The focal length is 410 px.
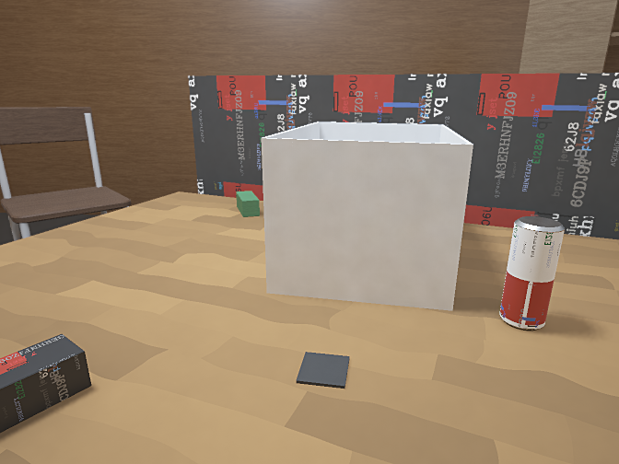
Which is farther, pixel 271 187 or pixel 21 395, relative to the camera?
pixel 271 187

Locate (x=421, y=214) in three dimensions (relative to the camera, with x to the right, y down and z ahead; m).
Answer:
(0.141, -0.023, 0.512)

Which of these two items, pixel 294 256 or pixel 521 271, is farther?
pixel 294 256

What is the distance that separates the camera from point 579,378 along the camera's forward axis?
0.409 metres

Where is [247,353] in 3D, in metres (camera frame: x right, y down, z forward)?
(-0.069, 0.134, 0.457)

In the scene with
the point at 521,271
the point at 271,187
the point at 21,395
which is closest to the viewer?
the point at 21,395

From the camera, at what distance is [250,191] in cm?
103.8

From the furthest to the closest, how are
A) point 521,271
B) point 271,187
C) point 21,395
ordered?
point 271,187
point 521,271
point 21,395

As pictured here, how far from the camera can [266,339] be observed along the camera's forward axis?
48.2 centimetres

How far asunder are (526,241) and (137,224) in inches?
30.47

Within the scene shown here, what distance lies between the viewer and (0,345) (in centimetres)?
47.5

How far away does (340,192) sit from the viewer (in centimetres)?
52.6

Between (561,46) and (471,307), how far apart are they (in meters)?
1.491

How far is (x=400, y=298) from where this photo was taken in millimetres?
554

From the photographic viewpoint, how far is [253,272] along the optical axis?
667 mm

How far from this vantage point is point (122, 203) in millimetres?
1836

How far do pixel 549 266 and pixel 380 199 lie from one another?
8.30 inches

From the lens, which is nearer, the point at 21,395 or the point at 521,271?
the point at 21,395

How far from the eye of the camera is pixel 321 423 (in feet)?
1.171

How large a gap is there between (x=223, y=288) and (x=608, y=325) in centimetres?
51.8

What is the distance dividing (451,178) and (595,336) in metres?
0.258

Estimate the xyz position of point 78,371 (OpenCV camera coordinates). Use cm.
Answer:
(-21.8, 13.2, 39.4)

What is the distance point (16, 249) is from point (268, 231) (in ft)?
1.700
